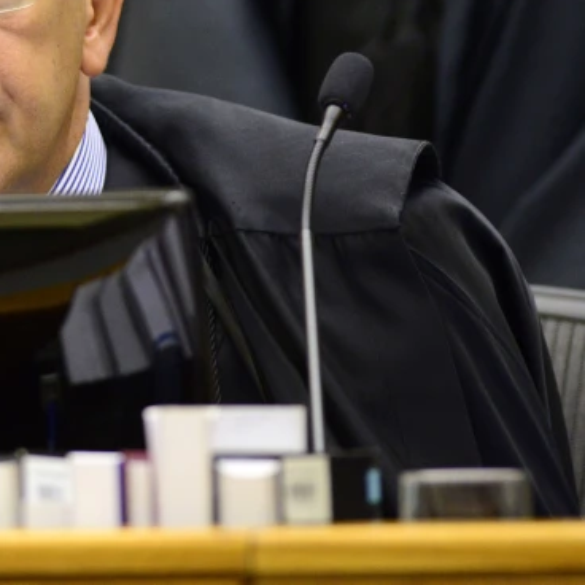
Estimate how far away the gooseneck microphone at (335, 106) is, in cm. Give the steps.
Edges: (363, 54), (312, 451)
Real span across the line of sight ≈ 17.6 cm
Span in pixels = √((363 − 312)² + (451 − 54)²) = 400 px
Focal length ≈ 9250 px
Distance = focal length × real span ÷ span in pixels = 9250 × 17.6 ÷ 400 = 407.0 cm
